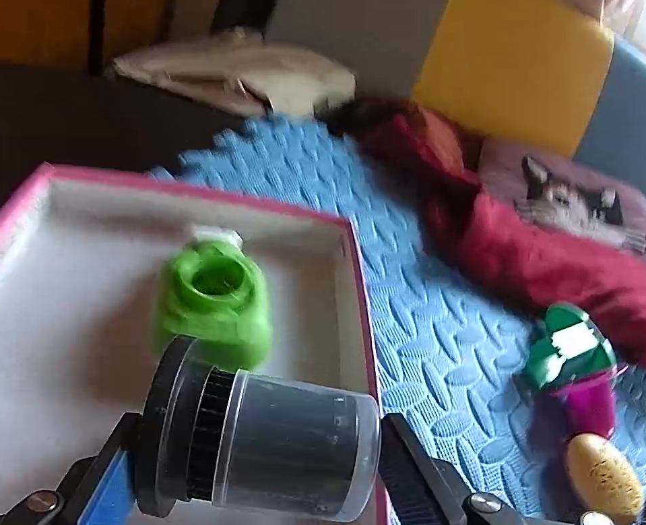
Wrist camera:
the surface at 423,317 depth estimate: 24.9 centimeters
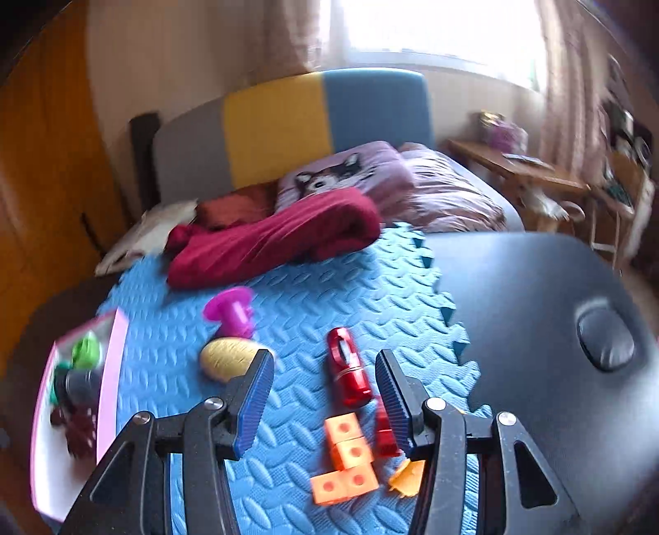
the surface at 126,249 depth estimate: 56.3 centimeters
